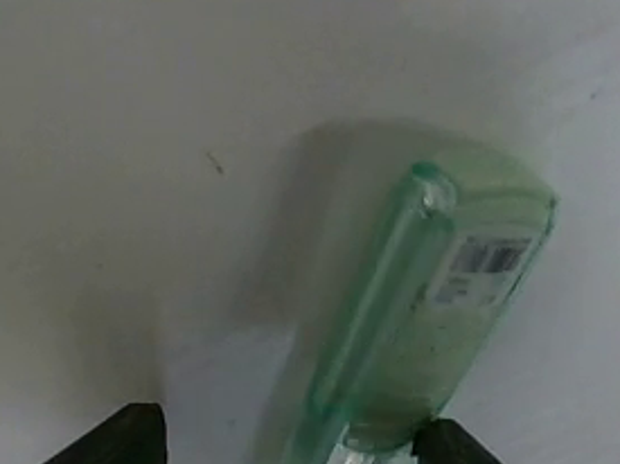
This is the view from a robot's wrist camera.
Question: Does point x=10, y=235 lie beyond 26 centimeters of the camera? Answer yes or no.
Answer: no

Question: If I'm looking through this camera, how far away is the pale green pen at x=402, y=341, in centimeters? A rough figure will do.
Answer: It's roughly 13 centimeters from the lens.

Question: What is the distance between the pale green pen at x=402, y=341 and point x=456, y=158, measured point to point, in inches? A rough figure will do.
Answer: ~1 inch

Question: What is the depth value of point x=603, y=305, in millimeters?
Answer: 147 millimeters, roughly.

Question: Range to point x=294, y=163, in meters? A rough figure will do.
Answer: Roughly 0.13 meters from the viewpoint.

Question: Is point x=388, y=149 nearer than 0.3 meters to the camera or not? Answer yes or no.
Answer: yes

